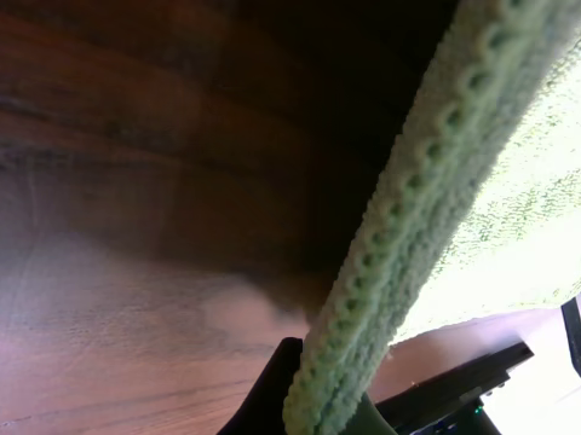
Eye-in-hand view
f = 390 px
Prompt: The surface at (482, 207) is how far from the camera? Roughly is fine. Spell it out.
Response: One hundred sixteen millimetres.

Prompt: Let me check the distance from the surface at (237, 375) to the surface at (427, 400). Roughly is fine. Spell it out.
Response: Two hundred seventy-six millimetres.

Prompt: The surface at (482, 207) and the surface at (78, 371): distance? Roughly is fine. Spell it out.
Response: One hundred thirteen millimetres.

